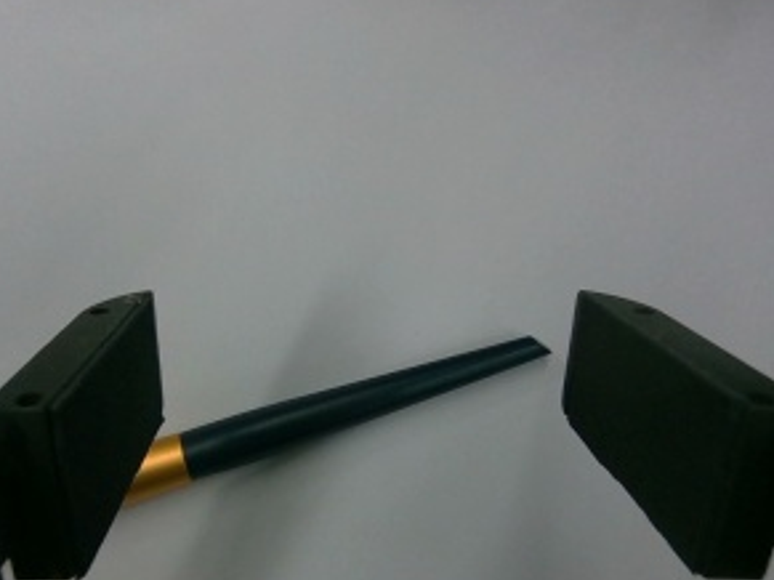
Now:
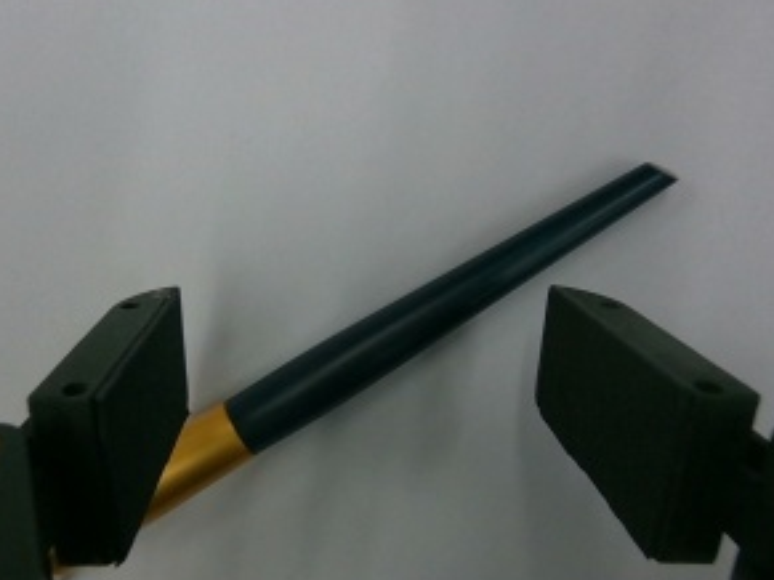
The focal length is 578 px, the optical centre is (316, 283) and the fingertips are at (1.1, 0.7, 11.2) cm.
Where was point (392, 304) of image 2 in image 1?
[317, 393]
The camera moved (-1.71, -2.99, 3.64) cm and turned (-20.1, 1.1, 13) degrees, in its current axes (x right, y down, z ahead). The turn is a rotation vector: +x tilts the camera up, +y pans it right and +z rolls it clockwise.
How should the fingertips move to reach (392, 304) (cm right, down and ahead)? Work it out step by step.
Same point in image 1: (317, 393)
Lens distortion: small
With the camera's turn undone = (317, 393) rotated by (20.1, -1.1, -13) degrees = (307, 188)
Disparity in y = 188 − 304 = -116 px
Pixels from centre = 188 − 283 = -95 px
Depth = (focal length × move down − pixels from centre × move ahead) / disparity = (578 × (-2.99) − (-95) × 3.64) / (-116) = (-1728.22 − (-345.8)) / (-116) = -1382.42 / (-116) = 11.9 cm
Right of the camera = (x − centre x) × depth / focal length = (392 − 316) × 11.9 / 578 = 1.6 cm
Down from the camera = (y − centre y) × depth / focal length = (304 − 283) × 11.9 / 578 = 0.4 cm
Offset = (right, down, depth) − fingertips = (1.6, 0.4, 11.9) − (1.1, 0.7, 11.2) = (0.5, -0.3, 0.7) cm
Between the fingers? maybe
